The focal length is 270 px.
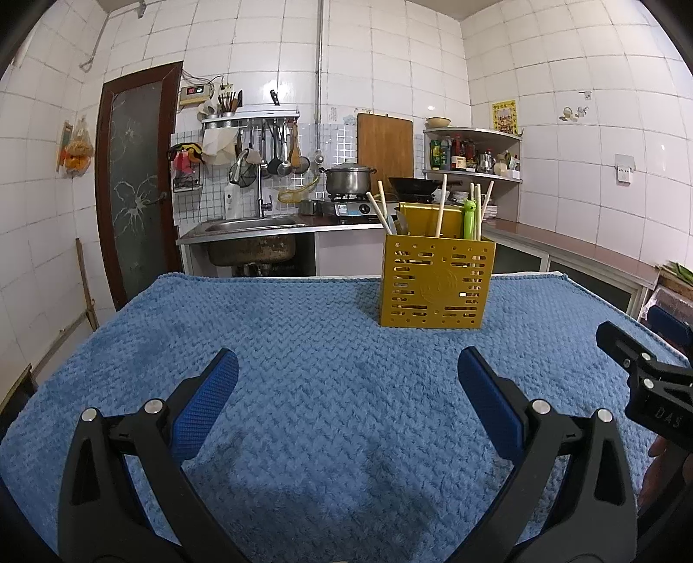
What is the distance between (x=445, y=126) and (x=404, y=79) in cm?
48.4

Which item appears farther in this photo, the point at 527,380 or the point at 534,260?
the point at 534,260

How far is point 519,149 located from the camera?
1.491 m

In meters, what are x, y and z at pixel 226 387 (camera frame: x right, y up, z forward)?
(-0.044, -0.041, 0.086)

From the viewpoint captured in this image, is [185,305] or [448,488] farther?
[185,305]

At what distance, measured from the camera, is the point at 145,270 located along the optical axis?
1461mm

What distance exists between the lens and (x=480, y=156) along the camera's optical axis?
62.16 inches

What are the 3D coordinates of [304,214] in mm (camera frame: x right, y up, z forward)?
(-251, 373, 1577)

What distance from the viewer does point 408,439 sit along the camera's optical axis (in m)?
0.189

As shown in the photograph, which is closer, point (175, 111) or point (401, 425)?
point (401, 425)

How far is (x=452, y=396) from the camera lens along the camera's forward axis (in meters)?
0.234

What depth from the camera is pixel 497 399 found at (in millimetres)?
67

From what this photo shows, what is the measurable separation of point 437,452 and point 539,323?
1.038 feet

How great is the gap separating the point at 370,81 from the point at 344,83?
199 mm

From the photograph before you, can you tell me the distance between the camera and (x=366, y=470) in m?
0.163

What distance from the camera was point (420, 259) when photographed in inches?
13.14

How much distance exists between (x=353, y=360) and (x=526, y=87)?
218.1 cm

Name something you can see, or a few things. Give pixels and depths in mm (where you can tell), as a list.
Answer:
- blue towel [303,347]: 319 mm
- door [136,182]: 1264 mm
- sink [249,225]
- pot [348,180]: 1321 mm
- yellow perforated utensil holder [436,282]: 342 mm
